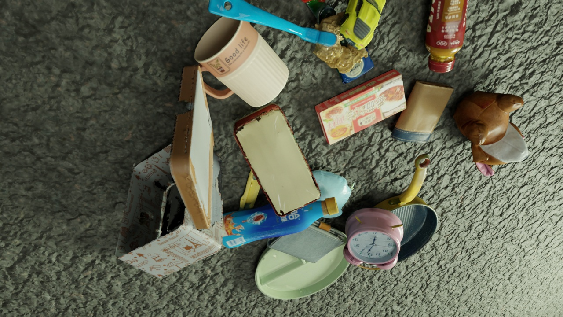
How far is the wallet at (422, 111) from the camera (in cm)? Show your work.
Edge pixels: (436, 83), (407, 141)
Real size ~ 11.9 cm
Apparent size = sqrt((436 - 407)**2 + (141 - 83)**2) = 65 px
Focal length ~ 400 px
Distance = focal length * real size / apparent size = 400 * 11.9 / 65 = 73.2 cm
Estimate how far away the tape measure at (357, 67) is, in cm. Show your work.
Edge pixels: (342, 80), (372, 60)
Real size ~ 5.7 cm
Apparent size = sqrt((372 - 342)**2 + (80 - 60)**2) = 36 px
Distance = focal length * real size / apparent size = 400 * 5.7 / 36 = 63.3 cm
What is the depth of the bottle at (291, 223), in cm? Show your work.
Edge pixels: (222, 237), (338, 210)
Real size ~ 21.4 cm
Apparent size = sqrt((338 - 222)**2 + (237 - 210)**2) = 119 px
Distance = focal length * real size / apparent size = 400 * 21.4 / 119 = 71.9 cm
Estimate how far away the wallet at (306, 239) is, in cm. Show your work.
Edge pixels: (267, 245), (346, 236)
Real size ~ 16.0 cm
Apparent size = sqrt((346 - 267)**2 + (245 - 236)**2) = 80 px
Distance = focal length * real size / apparent size = 400 * 16.0 / 80 = 80.0 cm
